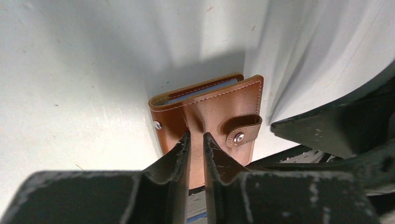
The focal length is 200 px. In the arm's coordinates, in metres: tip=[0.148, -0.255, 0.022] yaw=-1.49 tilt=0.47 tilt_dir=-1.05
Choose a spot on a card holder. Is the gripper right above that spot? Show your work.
Card holder: pixel (219, 109)
Spot straight below the gripper: (193, 132)
Gap right in the picture ~ 0.019 m
Gap up in the picture ~ 0.017 m
Picture right, in the arm's axes = (cos(yaw), sin(yaw)) = (cos(-1.49), sin(-1.49)) = (0.081, -0.997)
Picture up, in the arm's axes = (-sin(yaw), cos(yaw)) = (0.997, 0.081)
Move = gap right * picture right + gap up * picture up = 0.019 * (0.081, -0.997) + 0.017 * (0.997, 0.081) = (0.018, -0.018) m
New position = tip + move = (0.148, -0.255) + (0.018, -0.018) = (0.166, -0.273) m
Length of the move = sqrt(0.018**2 + (-0.018)**2) = 0.025 m
Lined up (within 0.02 m)? 0.025 >= 0.02, so no
